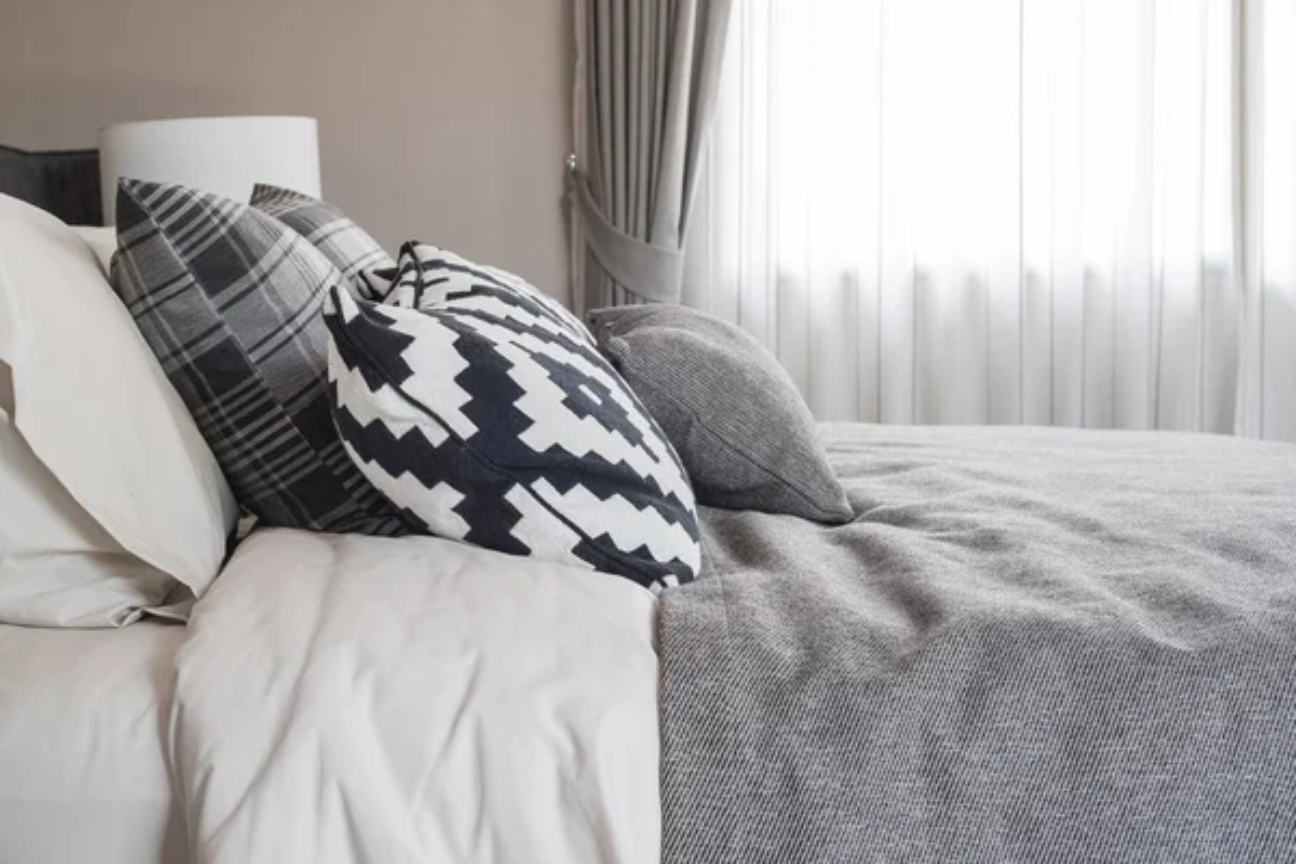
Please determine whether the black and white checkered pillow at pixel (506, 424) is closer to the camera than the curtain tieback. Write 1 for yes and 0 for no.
1
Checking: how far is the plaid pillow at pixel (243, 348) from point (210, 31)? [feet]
7.9 feet
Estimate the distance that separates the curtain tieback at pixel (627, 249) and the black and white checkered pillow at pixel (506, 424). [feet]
7.9 feet
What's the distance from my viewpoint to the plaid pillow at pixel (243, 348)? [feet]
8.0 feet
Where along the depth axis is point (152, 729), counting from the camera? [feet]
7.0 feet
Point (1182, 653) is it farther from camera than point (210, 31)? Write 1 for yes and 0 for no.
0
